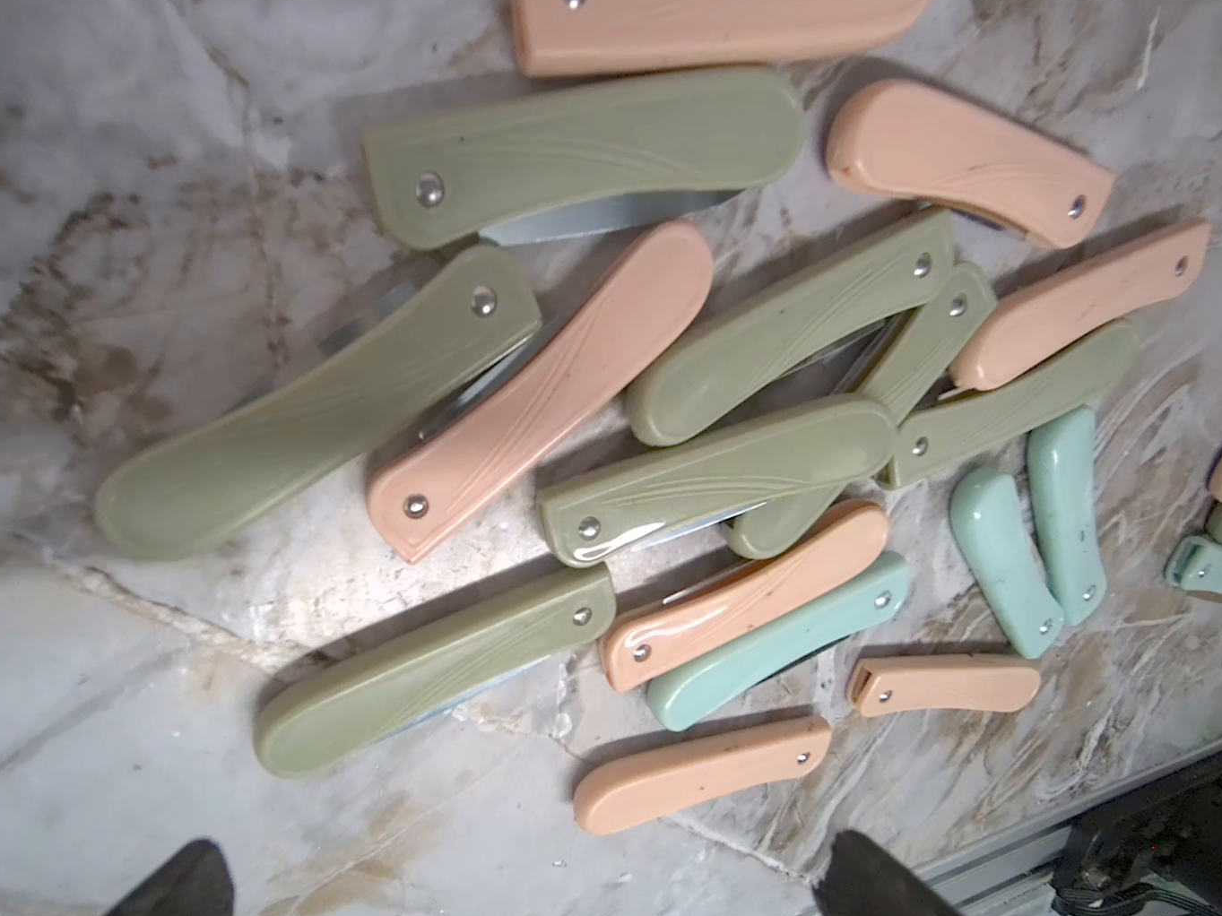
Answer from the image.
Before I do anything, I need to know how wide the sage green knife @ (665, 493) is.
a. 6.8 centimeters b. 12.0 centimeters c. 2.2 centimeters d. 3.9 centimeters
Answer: c
